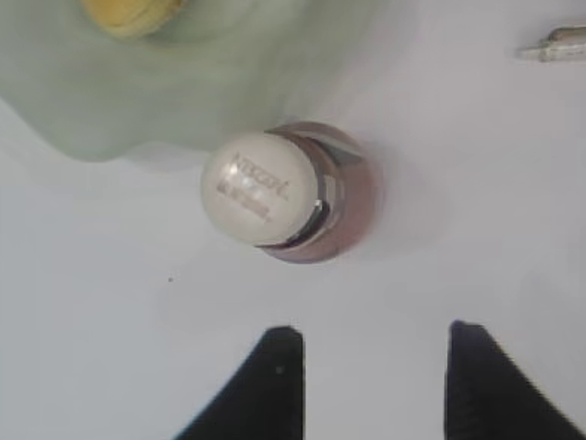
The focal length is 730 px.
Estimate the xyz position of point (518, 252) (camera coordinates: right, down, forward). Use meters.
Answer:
(0.110, 0.016, 0.350)

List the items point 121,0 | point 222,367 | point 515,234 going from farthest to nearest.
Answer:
point 222,367
point 515,234
point 121,0

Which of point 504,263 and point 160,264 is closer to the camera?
point 504,263

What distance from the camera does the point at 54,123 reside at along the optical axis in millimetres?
340

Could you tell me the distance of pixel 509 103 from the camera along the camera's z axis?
1.146 feet

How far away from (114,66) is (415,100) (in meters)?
0.151

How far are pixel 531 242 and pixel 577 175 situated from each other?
3.9 centimetres

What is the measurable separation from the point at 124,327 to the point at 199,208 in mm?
72

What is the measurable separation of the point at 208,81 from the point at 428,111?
0.111m

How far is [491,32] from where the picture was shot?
0.350 m

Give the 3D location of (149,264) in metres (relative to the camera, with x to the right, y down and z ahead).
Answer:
(-0.072, 0.022, 0.383)

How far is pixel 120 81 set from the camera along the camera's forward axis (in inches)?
14.57

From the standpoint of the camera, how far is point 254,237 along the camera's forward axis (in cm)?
20.7

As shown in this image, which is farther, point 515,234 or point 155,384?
point 155,384

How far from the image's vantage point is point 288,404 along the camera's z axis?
10.0 centimetres

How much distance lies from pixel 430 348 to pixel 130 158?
7.03 inches

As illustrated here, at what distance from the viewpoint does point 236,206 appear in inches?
8.06

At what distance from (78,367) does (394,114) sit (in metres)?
0.206

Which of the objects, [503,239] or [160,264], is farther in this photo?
[160,264]

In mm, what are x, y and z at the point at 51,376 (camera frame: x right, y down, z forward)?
(-122, 79, 393)

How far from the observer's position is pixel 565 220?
0.346 m

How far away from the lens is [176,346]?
382 millimetres

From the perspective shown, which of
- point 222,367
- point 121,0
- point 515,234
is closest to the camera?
point 121,0
